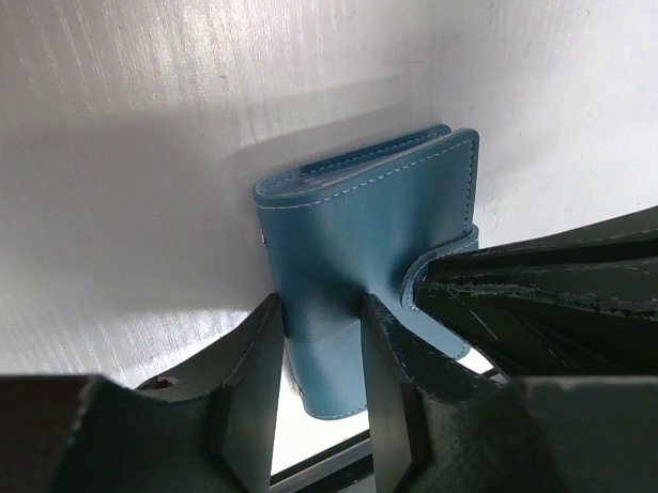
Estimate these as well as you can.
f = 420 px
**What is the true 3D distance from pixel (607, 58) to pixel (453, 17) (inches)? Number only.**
3.3

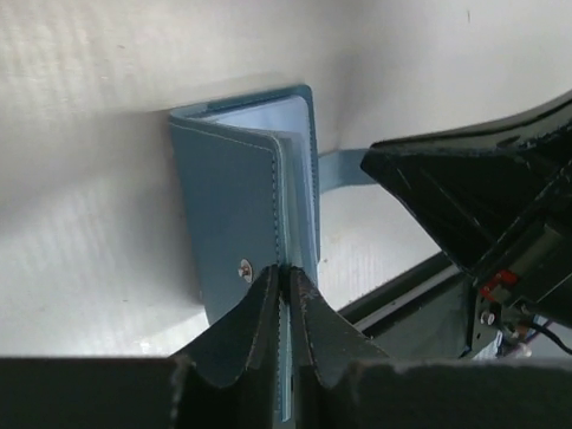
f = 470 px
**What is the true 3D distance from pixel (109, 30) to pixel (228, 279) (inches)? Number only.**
4.2

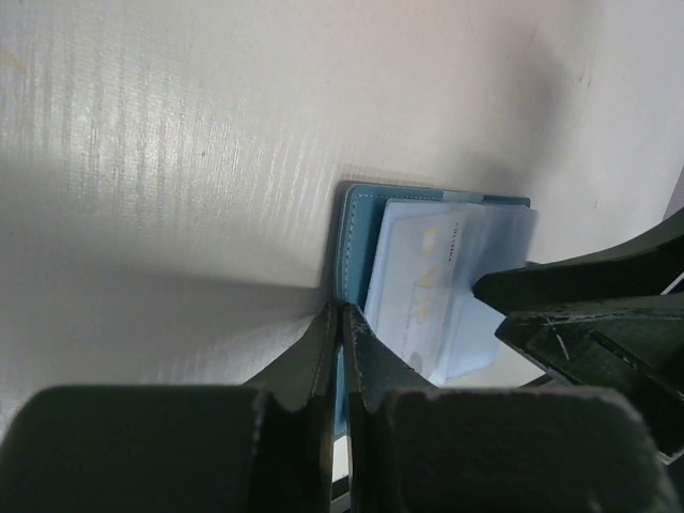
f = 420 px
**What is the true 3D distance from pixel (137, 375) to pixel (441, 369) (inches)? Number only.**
6.1

